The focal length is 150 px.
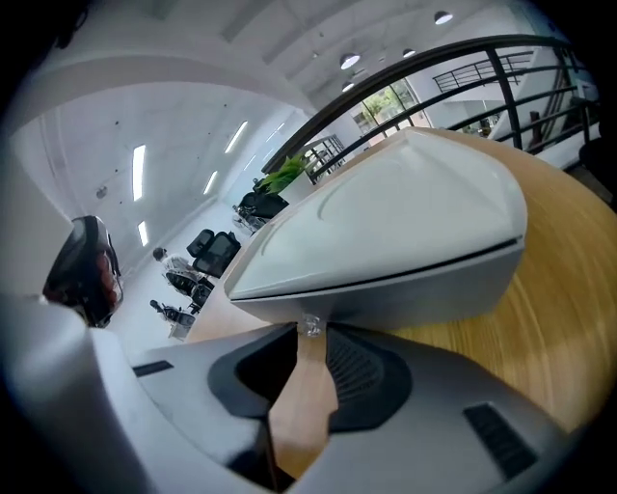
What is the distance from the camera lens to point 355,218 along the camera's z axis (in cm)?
10.2

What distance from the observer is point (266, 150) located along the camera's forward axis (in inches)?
177.99

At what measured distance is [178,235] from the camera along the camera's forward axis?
4.066 m

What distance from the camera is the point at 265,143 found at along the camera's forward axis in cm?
437.3

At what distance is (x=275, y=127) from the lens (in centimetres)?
402.5

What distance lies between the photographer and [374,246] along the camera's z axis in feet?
0.206

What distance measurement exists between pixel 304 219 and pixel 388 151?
109mm

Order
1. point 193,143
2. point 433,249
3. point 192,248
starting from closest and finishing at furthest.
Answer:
point 433,249, point 192,248, point 193,143

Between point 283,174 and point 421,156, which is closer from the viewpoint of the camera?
point 421,156

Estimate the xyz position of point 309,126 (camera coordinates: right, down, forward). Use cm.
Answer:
(-0.3, -63.7, 63.0)

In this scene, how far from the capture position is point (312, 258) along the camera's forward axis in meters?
0.106

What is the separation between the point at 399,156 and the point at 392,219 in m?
0.065

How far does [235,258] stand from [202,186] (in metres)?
5.709

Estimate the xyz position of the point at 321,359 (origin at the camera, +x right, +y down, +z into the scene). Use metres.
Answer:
(0.010, 0.102, 0.115)

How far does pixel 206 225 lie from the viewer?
15.566 feet

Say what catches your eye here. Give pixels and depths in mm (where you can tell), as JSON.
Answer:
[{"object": "drawer", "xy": [414, 288], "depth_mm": 51}, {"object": "small clear knob", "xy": [309, 326]}]

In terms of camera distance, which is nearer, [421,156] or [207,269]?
[421,156]

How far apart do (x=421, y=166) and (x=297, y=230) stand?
12.4cm
